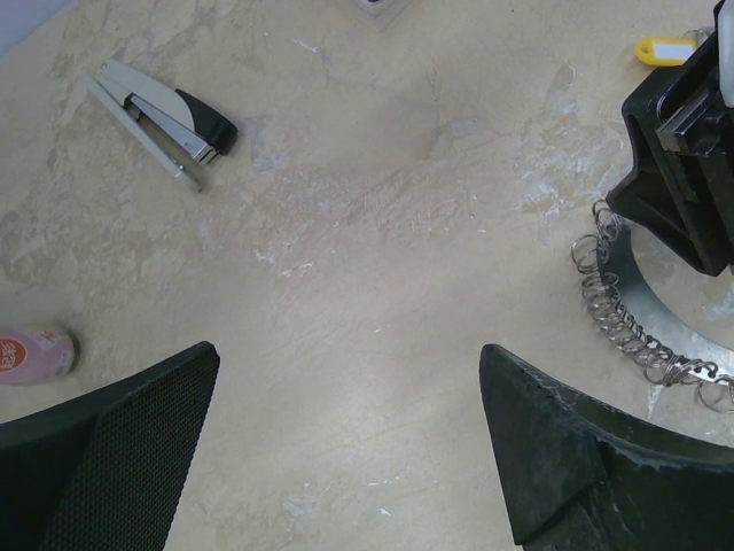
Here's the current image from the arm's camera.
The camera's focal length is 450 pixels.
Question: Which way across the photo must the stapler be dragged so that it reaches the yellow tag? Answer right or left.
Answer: right

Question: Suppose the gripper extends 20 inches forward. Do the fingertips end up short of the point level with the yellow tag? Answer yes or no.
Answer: no

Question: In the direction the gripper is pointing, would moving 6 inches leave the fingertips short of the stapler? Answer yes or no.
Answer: yes

